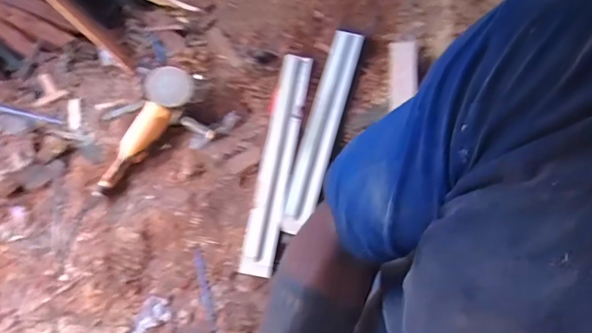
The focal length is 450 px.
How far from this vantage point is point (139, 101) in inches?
64.34

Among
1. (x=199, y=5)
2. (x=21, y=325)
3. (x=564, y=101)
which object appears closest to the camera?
(x=564, y=101)

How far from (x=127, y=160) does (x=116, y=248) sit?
291 mm

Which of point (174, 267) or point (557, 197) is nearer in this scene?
point (557, 197)

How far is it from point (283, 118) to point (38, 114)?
89.1 centimetres

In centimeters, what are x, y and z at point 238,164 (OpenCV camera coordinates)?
(-20.3, -0.6, 158.8)

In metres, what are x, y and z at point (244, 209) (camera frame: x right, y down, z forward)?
(-0.175, 0.147, 1.537)

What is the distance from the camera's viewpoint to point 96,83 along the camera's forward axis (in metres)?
1.71

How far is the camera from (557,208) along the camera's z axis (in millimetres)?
201

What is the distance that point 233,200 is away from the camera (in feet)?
5.08

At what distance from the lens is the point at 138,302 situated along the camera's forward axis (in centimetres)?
142.9

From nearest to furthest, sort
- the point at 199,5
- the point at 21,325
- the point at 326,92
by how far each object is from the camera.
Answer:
the point at 21,325
the point at 326,92
the point at 199,5

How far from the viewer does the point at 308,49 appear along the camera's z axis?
6.038ft

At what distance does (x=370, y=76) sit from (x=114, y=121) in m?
0.96

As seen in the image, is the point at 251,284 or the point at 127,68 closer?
the point at 251,284

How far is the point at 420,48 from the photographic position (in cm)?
186.6

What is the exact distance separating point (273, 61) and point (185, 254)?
2.685 ft

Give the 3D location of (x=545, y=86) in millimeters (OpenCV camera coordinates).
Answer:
(114, -37, 207)

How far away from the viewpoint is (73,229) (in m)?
1.47

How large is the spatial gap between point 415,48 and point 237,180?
0.93m

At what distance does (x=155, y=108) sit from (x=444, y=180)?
142.2cm

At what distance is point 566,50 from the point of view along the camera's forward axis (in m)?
0.20
